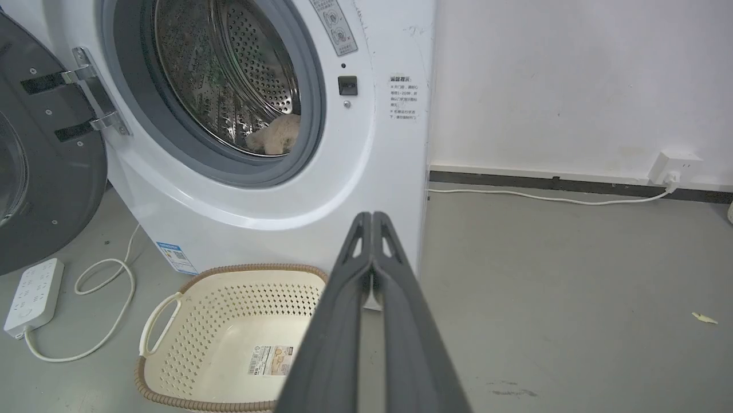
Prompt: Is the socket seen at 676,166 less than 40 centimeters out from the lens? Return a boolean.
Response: False

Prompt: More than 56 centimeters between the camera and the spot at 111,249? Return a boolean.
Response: True

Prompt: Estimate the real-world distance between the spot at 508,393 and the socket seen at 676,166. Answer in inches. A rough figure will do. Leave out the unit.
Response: 32

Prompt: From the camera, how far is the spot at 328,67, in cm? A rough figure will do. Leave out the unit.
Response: 33

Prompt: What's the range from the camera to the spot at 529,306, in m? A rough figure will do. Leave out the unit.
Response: 0.61

